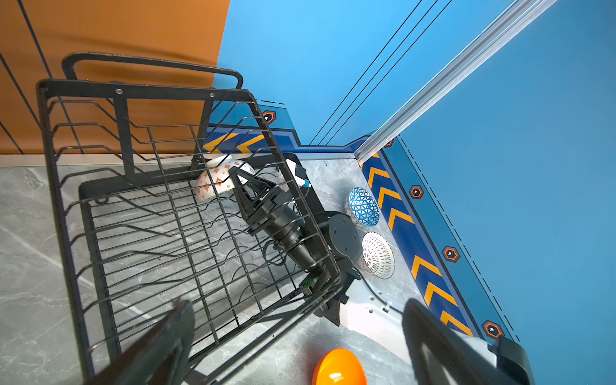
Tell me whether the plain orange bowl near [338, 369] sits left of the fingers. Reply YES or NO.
NO
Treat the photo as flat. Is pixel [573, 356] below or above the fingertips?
below
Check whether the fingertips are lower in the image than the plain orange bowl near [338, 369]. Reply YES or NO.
NO
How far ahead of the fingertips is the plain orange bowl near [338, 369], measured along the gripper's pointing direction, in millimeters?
159
